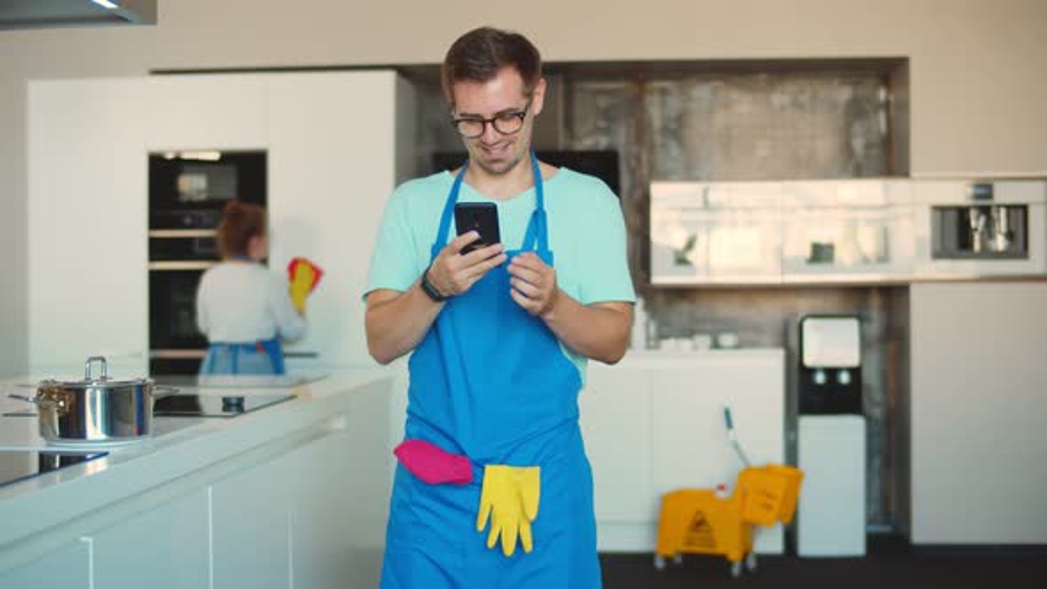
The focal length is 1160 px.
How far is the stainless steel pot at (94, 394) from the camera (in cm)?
197.9
